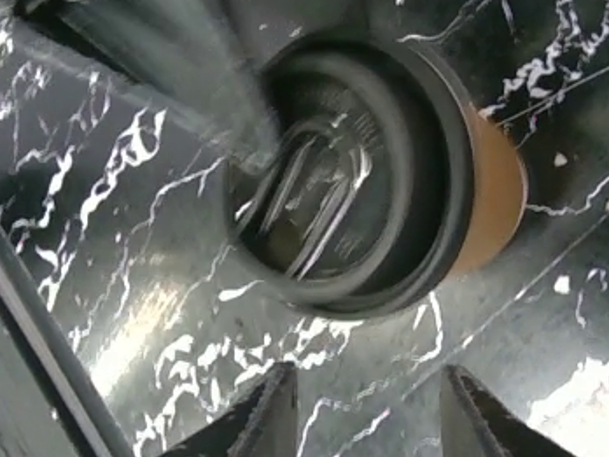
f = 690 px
1. Which of these two is further from the camera: the spot at 557,58, the spot at 156,25?
a: the spot at 156,25 b: the spot at 557,58
b: the spot at 557,58
2. depth of the spot at 28,51
a: 23.4cm b: 46.1cm
b: 46.1cm
3. i need the depth for the spot at 130,454
a: 179.1cm b: 41.0cm c: 85.7cm
b: 41.0cm
4. Estimate the real-world distance between the spot at 520,90 and the spot at 392,88.
a: 2.9cm b: 5.5cm c: 10.6cm
c: 10.6cm
5. How distant is the spot at 156,25 from the spot at 130,454?
a: 183.6cm b: 100.0cm c: 54.4cm d: 29.6cm
d: 29.6cm
